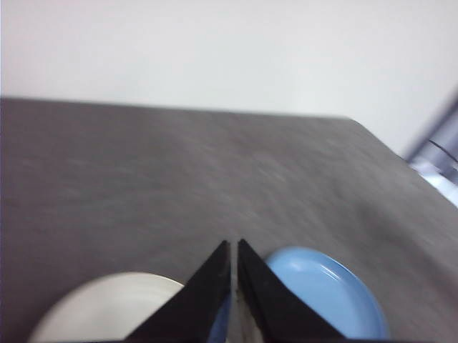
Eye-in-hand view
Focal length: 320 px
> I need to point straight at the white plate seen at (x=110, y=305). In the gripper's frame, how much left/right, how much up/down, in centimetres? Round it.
Left 15 centimetres, down 22 centimetres.
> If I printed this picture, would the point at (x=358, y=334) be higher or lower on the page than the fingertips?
Lower.
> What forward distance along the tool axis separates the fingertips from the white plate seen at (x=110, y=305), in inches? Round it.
8 inches.
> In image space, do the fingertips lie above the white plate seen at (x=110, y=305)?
Yes.
